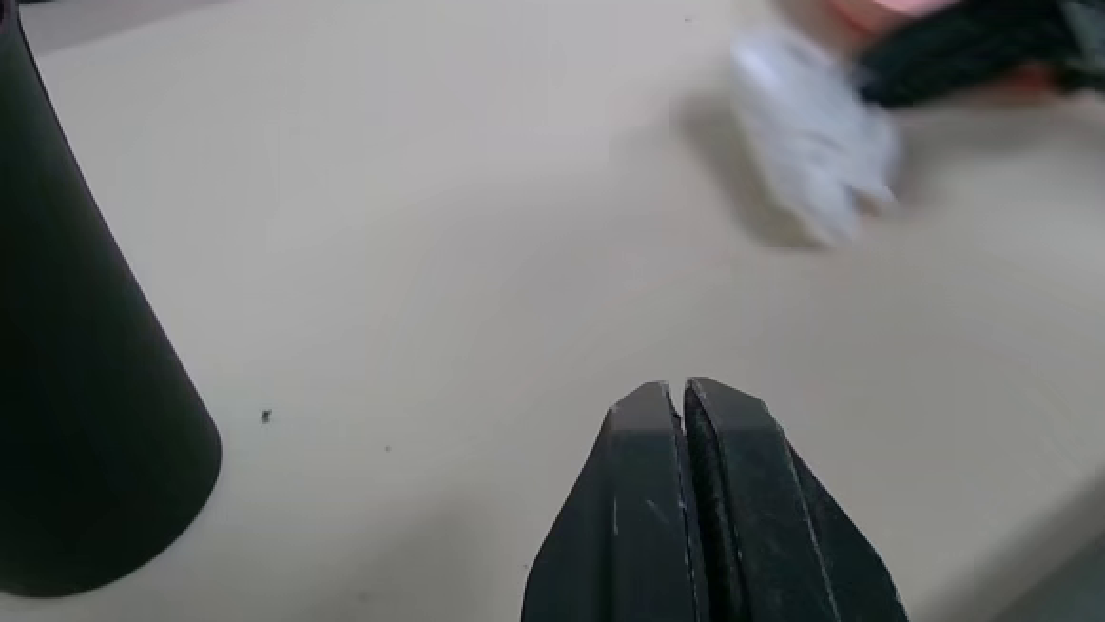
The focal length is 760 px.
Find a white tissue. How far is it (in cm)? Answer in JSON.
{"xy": [826, 149], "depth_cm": 26.1}
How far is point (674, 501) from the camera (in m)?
0.069
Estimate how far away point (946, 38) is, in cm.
25.6
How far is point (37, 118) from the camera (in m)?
0.126
